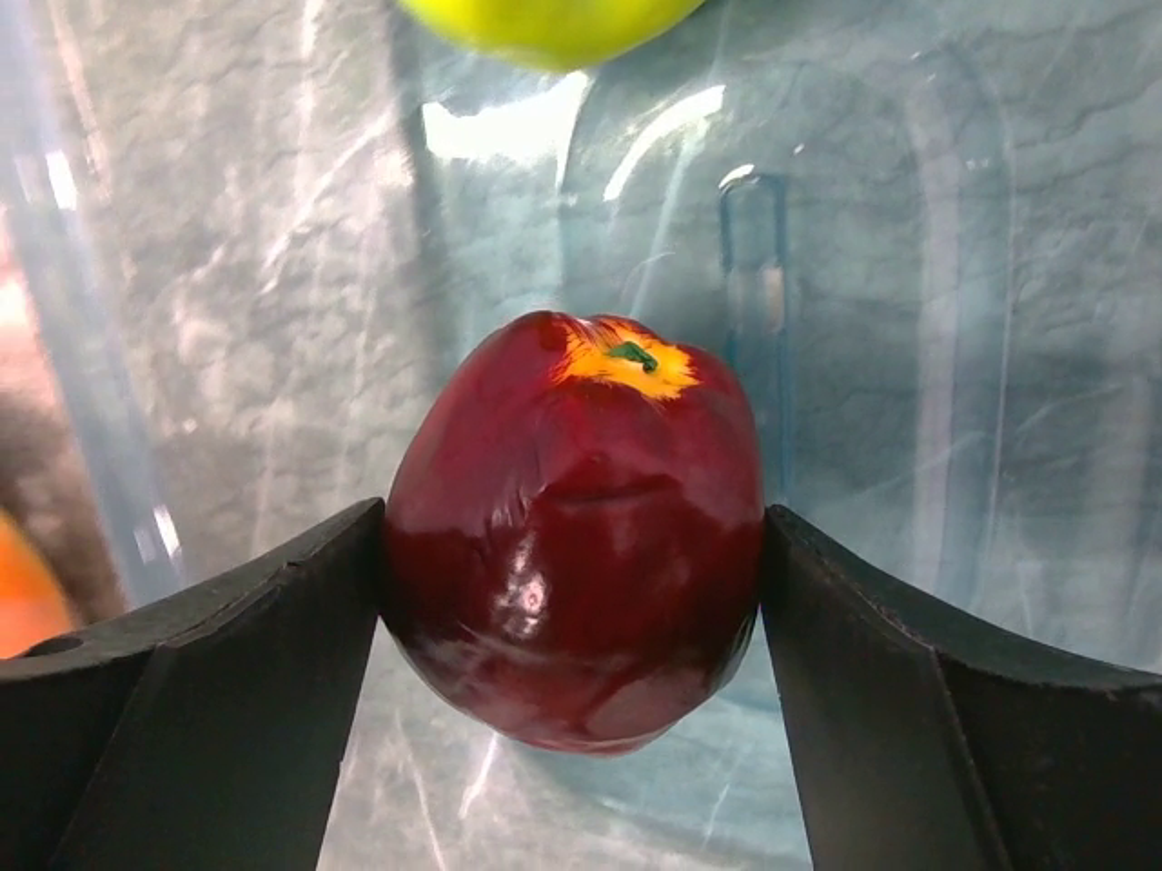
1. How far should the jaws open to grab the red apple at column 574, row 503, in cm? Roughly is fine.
Approximately 6 centimeters.
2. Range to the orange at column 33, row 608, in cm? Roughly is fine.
Looks like 24 centimeters.
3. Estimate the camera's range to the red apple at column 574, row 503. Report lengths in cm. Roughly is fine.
It's about 11 centimeters away.
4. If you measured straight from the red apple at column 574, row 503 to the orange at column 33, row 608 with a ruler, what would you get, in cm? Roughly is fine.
Close to 23 centimeters.
